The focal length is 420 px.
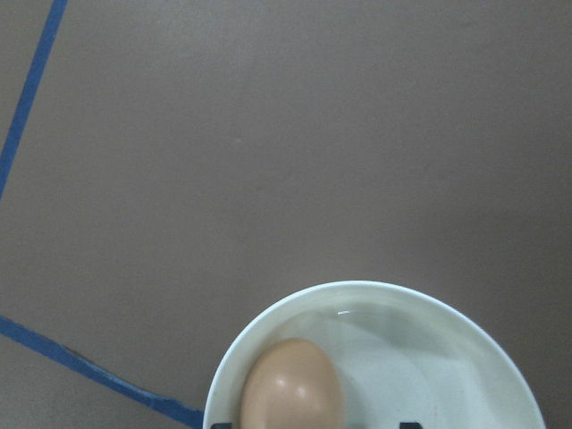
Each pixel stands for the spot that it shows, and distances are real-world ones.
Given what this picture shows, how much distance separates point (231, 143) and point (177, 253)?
64 millimetres

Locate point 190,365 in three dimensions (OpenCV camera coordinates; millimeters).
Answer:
(-49, 76, 213)

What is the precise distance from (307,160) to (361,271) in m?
0.061

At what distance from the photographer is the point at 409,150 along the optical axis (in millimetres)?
198

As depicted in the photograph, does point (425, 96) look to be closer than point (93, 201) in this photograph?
Yes

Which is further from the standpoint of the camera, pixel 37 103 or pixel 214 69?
pixel 37 103

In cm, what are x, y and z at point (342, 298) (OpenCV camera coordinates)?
(2.4, 3.6, 18.1)

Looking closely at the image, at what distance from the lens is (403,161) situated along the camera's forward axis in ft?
0.649

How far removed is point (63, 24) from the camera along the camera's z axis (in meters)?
0.246

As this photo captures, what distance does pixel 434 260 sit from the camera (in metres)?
0.192

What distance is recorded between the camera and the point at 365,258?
0.651ft

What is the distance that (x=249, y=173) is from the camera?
0.702 feet

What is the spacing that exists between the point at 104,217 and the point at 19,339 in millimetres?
87

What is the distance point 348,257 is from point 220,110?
10.2cm

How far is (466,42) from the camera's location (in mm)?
196

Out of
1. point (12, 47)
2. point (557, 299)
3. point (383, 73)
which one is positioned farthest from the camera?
point (12, 47)

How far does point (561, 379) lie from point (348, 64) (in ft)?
0.565

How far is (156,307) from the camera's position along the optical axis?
22.0 centimetres

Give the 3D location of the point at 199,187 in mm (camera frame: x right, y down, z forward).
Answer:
(-46, -16, 220)

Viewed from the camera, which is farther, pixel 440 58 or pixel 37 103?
pixel 37 103

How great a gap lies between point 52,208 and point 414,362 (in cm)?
21.1

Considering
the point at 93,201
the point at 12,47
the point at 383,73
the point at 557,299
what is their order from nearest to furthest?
1. the point at 557,299
2. the point at 383,73
3. the point at 93,201
4. the point at 12,47

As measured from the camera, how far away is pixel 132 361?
8.68 inches
